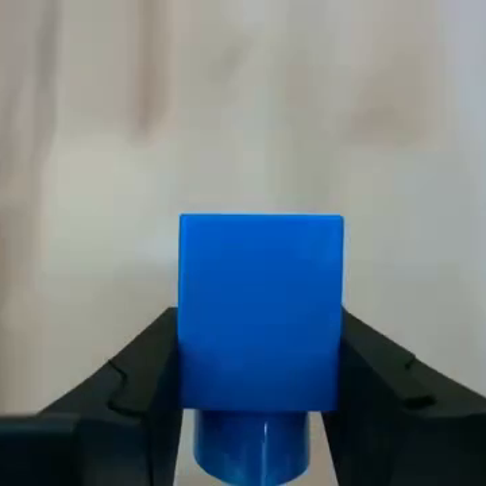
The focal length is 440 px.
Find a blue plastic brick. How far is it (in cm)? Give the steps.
Location: (261, 261)
Opposite edges: (261, 215), (261, 411)
Apparent size = 411 - 215 = 196 px
Physical size ≈ 3.7 cm
Depth = focal length · physical size / apparent size = 440 · 3.7 / 196 = 8.3 cm
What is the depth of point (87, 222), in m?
0.17
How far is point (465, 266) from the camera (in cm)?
20.2
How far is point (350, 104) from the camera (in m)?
0.20
